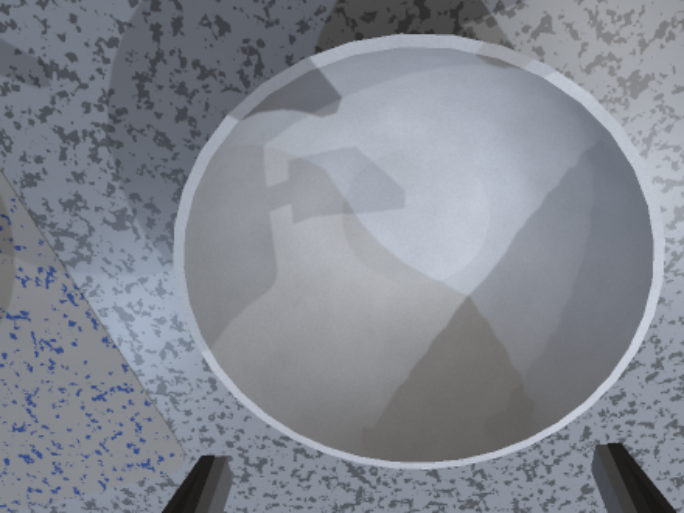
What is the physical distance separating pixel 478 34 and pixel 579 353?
11.2 centimetres

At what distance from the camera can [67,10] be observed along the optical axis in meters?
0.201

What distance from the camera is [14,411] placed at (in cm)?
28.3

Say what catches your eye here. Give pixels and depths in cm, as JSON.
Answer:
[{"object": "bowl", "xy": [418, 251], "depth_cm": 22.1}]

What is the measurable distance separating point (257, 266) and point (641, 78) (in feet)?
0.482

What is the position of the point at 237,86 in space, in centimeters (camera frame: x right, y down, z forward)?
(-3.6, -5.9, 20.6)

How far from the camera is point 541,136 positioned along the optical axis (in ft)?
0.588

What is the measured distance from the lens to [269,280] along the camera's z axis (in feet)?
0.695

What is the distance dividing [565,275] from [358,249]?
77mm

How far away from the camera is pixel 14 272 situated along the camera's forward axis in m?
0.249

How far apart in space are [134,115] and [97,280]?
0.073 meters

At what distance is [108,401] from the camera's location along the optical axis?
0.904 feet

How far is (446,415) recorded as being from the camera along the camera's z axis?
20.9 centimetres

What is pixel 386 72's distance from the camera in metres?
0.171

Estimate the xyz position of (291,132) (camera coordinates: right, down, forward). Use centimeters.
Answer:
(-1.6, -3.9, 18.7)

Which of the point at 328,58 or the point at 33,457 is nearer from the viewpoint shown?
the point at 328,58
